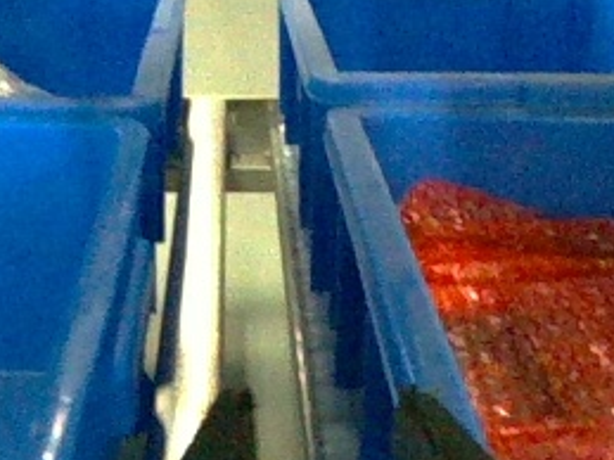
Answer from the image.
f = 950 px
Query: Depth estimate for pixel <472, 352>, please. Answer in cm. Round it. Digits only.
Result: 44
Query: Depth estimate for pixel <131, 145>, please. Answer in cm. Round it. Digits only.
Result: 47
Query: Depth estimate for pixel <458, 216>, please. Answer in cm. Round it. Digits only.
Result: 50
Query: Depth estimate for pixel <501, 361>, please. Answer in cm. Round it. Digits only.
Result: 44
